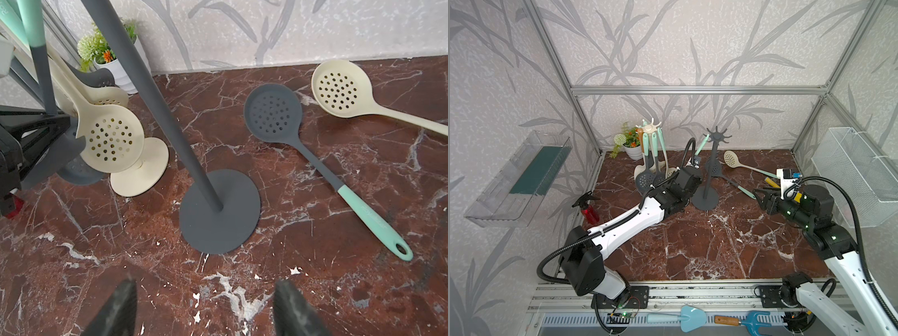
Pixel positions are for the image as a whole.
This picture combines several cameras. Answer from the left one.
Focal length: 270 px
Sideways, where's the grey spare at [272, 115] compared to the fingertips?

Right: 4.9 inches

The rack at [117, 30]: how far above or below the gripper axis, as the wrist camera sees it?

Up: 2.3 inches

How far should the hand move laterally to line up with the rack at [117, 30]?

Left: 2.9 inches

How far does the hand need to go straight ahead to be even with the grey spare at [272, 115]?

15.8 inches

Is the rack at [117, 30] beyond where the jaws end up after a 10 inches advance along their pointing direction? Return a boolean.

False

